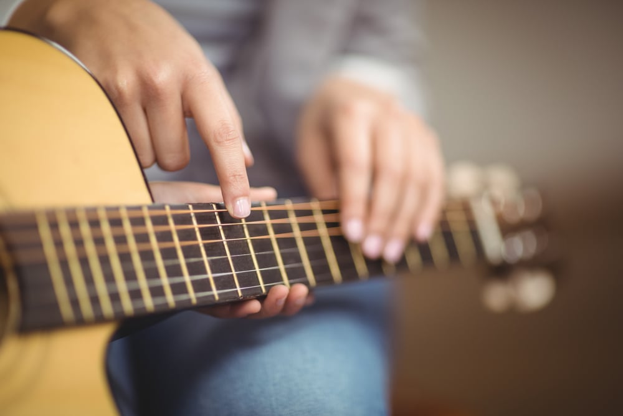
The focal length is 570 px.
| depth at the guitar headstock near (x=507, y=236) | 479 millimetres. |
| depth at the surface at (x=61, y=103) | 246 millimetres. |
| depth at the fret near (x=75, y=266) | 231 millimetres. |
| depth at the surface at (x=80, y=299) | 230 millimetres. |
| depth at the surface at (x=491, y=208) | 469 millimetres. |
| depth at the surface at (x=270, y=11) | 407 millimetres. |
